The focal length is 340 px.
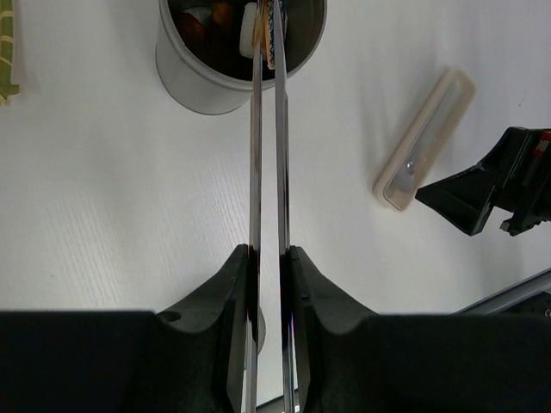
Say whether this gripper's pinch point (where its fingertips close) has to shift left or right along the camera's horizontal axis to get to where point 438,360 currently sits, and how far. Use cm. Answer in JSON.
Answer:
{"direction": "right", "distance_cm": 1.7}

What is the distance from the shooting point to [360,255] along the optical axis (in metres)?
0.441

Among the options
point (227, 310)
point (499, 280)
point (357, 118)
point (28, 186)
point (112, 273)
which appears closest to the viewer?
point (227, 310)

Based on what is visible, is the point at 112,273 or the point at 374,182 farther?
the point at 374,182

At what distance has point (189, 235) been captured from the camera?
14.16 inches

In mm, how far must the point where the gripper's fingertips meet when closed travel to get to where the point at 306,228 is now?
261

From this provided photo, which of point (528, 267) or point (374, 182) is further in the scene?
point (528, 267)

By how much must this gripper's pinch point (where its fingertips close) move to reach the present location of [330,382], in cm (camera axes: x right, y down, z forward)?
(1.1, 1.1, -9.1)

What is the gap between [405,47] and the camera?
418mm

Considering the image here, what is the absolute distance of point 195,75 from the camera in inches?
8.64

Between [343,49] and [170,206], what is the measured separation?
0.876 ft

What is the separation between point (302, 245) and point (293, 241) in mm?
14

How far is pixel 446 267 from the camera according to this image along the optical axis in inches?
19.66

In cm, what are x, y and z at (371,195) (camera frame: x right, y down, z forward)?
(12.2, -1.8, 43.3)

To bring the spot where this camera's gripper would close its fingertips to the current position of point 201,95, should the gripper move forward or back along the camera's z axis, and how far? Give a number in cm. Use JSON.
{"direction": "forward", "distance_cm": 12.2}

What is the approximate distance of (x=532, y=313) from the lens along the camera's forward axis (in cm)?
56.6

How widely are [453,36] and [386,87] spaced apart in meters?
0.127

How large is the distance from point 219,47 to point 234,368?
31.3 cm

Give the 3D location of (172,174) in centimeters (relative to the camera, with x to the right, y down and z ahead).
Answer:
(-10.7, -3.6, 34.5)

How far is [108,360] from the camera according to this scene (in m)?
0.032

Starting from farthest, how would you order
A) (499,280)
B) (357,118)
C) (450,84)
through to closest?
(499,280), (450,84), (357,118)

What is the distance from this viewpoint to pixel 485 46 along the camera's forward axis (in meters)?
0.463

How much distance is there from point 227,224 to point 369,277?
0.211 metres

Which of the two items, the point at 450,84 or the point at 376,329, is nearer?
the point at 376,329

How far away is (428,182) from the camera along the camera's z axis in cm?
46.4

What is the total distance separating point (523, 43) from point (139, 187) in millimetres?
568

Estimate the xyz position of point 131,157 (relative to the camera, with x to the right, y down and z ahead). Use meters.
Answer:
(-0.143, -0.051, 0.329)
